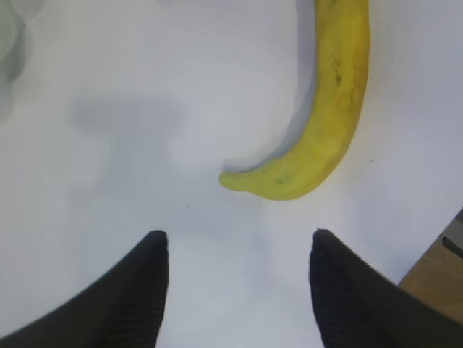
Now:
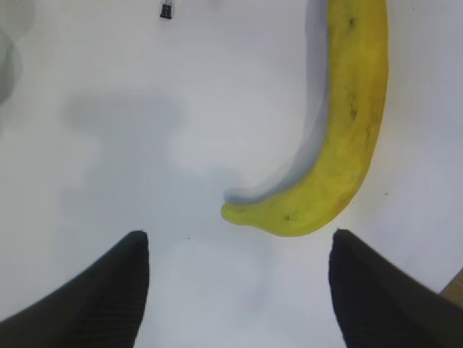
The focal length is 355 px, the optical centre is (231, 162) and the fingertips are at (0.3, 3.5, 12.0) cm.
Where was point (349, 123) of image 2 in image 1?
[334, 88]
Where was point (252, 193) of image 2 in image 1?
[248, 161]
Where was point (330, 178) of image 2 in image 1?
[317, 142]
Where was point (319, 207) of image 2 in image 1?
[308, 170]
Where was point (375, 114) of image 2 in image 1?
[357, 80]
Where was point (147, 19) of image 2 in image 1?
out of view
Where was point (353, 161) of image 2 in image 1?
[338, 125]
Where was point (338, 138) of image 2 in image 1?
[325, 104]
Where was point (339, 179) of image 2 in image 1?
[326, 143]
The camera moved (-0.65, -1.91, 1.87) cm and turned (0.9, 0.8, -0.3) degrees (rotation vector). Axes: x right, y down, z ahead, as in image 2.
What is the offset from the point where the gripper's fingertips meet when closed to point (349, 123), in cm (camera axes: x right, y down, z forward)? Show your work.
In image 1: (334, 88)
Lens distortion: small
With the camera's turn undone = (334, 88) rotated by (-0.9, -0.8, 0.3) degrees = (329, 95)
Disparity in y = 95 - 123 = -28 px
Pixels from centre = 95 - 162 = -67 px
Depth = (focal length × move down - pixels from centre × move ahead) / disparity = (355 × (-1.91) - (-67) × 1.87) / (-28) = (-678.05 - (-125.29)) / (-28) = -552.76 / (-28) = 19.7 cm
Right of the camera = (x - centre x) × depth / focal length = (349 - 231) × 19.7 / 355 = 6.5 cm
Down from the camera = (y - centre y) × depth / focal length = (123 - 162) × 19.7 / 355 = -2.2 cm
From the fingertips = (right, down, depth) - fingertips = (6.5, -2.2, 19.7) - (0.3, 3.5, 12.0) = (6.2, -5.7, 7.7) cm
Between the fingers? no
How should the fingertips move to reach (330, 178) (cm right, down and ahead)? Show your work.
In image 1: (317, 142)
Lens distortion: small
With the camera's turn undone = (317, 142) rotated by (-0.9, -0.8, 0.3) degrees = (312, 148)
Disparity in y = 148 - 178 = -30 px
Pixels from centre = 148 - 162 = -14 px
Depth = (focal length × move down - pixels from centre × move ahead) / disparity = (355 × (-1.91) - (-14) × 1.87) / (-30) = (-678.05 - (-26.18)) / (-30) = -651.87 / (-30) = 21.7 cm
Right of the camera = (x - centre x) × depth / focal length = (330 - 231) × 21.7 / 355 = 6.1 cm
Down from the camera = (y - centre y) × depth / focal length = (178 - 162) × 21.7 / 355 = 1.0 cm
From the fingertips = (right, down, depth) - fingertips = (6.1, 1.0, 21.7) - (0.3, 3.5, 12.0) = (5.8, -2.5, 9.7) cm
Between the fingers? no
